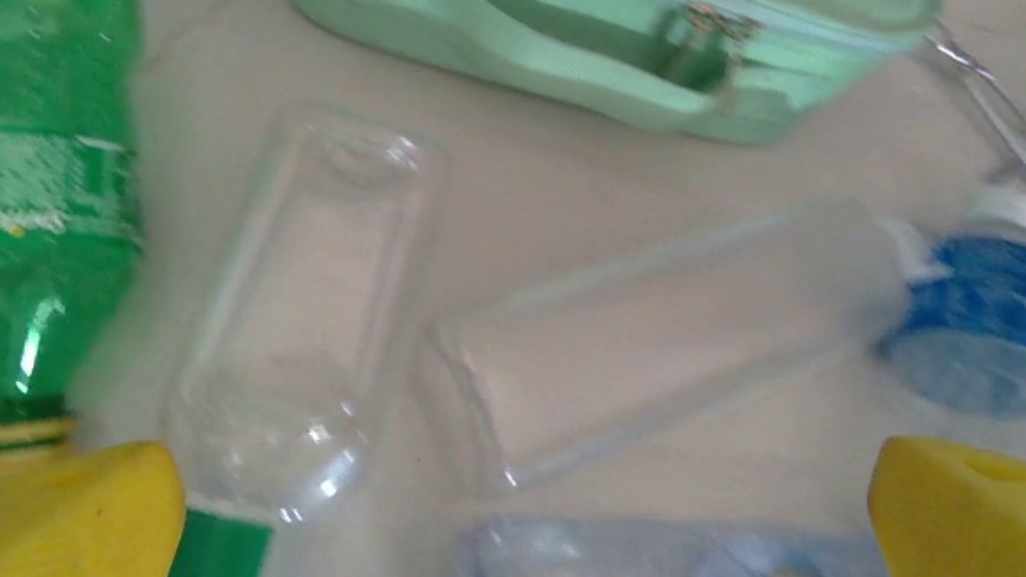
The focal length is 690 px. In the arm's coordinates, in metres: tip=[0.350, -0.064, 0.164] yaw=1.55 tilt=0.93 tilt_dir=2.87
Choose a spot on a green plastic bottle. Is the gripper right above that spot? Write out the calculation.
Green plastic bottle: at (37, 169)
Spot straight below the gripper: (381, 514)
Offset right in the picture ≈ -0.103 m
Offset up in the picture ≈ 0.080 m
Picture right, in the arm's axes = (cos(yaw), sin(yaw)) = (cos(1.55), sin(1.55)) = (0.021, 1.000)
Picture up, in the arm's axes = (-sin(yaw), cos(yaw)) = (-1.000, 0.021)
Move = offset right * picture right + offset up * picture up = -0.103 * (0.021, 1.000) + 0.080 * (-1.000, 0.021) = (-0.082, -0.101) m
New position = tip + move = (0.350, -0.064) + (-0.082, -0.101) = (0.268, -0.165) m
Length of the move = sqrt((-0.082)^2 + (-0.101)^2) = 0.130 m
Lined up (within 0.02 m)? 0.130 >= 0.02, so no
